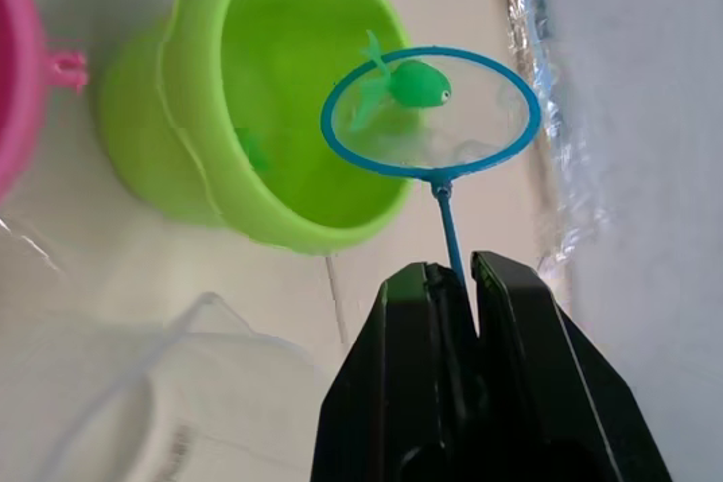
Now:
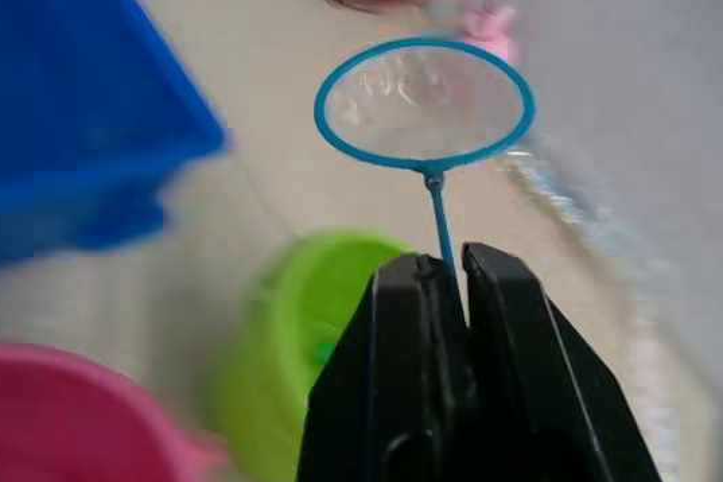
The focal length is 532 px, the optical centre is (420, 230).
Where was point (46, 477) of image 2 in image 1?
out of view
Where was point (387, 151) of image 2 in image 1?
moved
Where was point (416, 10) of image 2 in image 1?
out of view
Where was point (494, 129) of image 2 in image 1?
moved
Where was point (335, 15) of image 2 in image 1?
out of view
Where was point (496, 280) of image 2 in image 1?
on the gripper
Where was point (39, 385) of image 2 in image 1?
out of view
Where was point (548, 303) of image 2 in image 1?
on the gripper
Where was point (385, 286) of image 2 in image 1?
on the gripper
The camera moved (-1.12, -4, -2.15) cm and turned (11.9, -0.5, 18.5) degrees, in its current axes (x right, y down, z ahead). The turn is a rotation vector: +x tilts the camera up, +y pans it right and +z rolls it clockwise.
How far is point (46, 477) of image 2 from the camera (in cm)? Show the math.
Same point in image 1: out of view, so can't triangulate
Estimated depth ≈ 18.3 cm
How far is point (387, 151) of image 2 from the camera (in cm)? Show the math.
Same point in image 1: it moved, so can't triangulate
Estimated depth ≈ 18.3 cm
